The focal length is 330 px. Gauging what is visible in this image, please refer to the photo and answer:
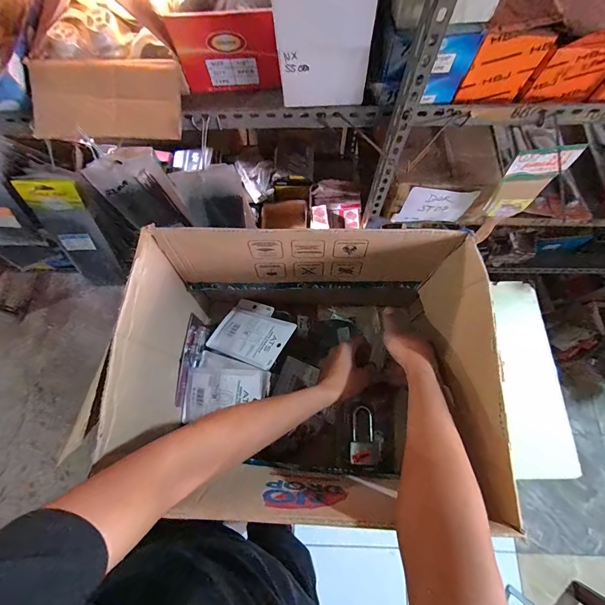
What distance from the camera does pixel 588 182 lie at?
2.679 ft

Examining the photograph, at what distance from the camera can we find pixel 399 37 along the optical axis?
0.400 metres

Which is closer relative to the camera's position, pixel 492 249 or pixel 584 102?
pixel 584 102

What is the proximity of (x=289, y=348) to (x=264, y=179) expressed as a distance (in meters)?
0.584

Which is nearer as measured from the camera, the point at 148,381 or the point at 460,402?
the point at 460,402

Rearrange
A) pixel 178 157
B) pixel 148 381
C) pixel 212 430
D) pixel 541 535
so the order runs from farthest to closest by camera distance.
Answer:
pixel 541 535
pixel 178 157
pixel 148 381
pixel 212 430

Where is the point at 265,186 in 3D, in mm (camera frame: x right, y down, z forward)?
(-114, -360, 1025)

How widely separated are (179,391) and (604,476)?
1.614 m

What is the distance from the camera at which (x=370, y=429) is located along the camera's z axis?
0.626m

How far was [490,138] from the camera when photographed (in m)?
0.655

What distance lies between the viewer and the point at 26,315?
60.97 inches

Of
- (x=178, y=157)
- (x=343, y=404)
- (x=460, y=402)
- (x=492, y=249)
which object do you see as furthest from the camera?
(x=178, y=157)

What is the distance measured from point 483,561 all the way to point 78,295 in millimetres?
1709

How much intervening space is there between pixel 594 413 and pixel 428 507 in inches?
58.93

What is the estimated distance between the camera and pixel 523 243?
3.060 feet

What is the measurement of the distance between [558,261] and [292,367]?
3.055ft

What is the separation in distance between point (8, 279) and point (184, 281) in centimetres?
142.0

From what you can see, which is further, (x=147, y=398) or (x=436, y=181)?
(x=436, y=181)

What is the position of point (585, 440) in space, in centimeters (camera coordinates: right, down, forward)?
(112.5, 54.9, 131.4)

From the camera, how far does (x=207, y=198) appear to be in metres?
0.541

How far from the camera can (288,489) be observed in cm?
40.7

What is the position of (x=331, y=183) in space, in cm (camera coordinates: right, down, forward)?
(9.1, -36.6, 102.0)

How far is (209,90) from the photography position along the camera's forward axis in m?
0.514
